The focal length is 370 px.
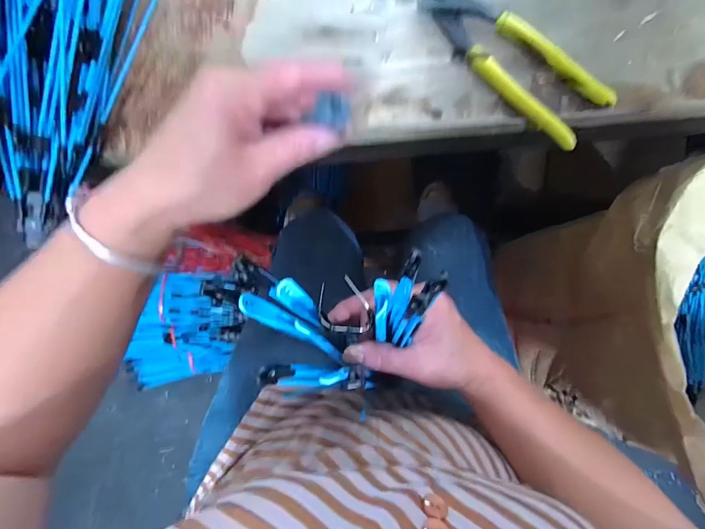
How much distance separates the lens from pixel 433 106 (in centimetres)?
28.1

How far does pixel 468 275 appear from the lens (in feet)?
1.33

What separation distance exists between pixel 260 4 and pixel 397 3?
111mm

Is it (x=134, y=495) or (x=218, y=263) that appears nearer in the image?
(x=218, y=263)

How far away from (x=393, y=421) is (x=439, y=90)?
0.26m

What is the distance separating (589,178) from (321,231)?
1.850 feet

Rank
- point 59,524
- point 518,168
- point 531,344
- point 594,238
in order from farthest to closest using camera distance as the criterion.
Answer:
point 59,524 > point 518,168 > point 531,344 > point 594,238

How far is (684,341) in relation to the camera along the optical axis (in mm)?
661

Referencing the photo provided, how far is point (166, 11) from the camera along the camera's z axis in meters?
0.31

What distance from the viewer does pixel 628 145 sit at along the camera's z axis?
28.32 inches

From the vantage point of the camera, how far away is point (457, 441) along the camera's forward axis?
0.915 feet

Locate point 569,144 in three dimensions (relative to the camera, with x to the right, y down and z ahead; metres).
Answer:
(0.158, -0.087, 0.256)

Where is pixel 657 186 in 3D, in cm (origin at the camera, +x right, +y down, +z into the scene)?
(30.0, -7.6, 34.0)

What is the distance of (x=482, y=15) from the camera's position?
0.907 feet

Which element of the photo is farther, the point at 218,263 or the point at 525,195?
the point at 525,195

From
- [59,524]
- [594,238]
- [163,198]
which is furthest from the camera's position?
[59,524]

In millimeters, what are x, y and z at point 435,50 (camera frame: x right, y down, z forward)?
(67, -170, 287)

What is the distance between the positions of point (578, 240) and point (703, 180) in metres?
0.21

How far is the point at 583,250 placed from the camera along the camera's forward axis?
482 mm

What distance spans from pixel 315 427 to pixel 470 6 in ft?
1.15

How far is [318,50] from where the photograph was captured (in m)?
0.29

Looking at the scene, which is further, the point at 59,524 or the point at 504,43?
the point at 59,524

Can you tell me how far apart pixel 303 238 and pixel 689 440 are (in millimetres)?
410
